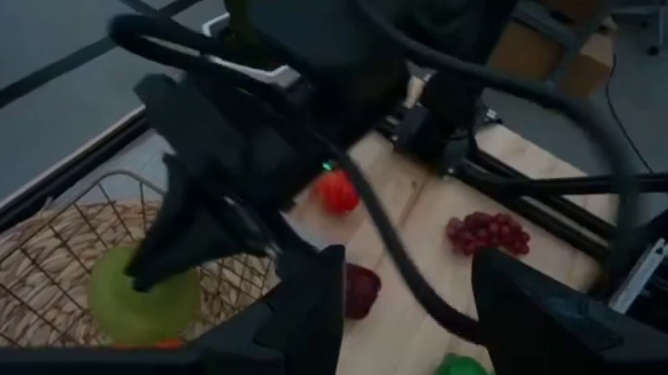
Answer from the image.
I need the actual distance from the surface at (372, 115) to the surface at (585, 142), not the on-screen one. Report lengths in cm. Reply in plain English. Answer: The estimated distance from the surface at (585, 142) to the surface at (372, 115) is 242.8 cm.
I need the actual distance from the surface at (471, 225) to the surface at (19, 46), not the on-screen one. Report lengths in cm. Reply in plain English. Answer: The estimated distance from the surface at (19, 46) to the surface at (471, 225) is 194.9 cm.
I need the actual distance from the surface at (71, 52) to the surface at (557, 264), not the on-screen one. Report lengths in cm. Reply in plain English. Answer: The estimated distance from the surface at (557, 264) to the surface at (71, 52) is 195.4 cm.
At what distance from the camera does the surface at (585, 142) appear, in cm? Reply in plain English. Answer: In camera coordinates, the surface at (585, 142) has a depth of 226.5 cm.
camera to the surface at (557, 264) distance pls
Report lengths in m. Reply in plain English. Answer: The surface at (557, 264) sits 0.677 m from the camera.
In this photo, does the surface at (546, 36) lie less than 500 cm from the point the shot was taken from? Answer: Yep
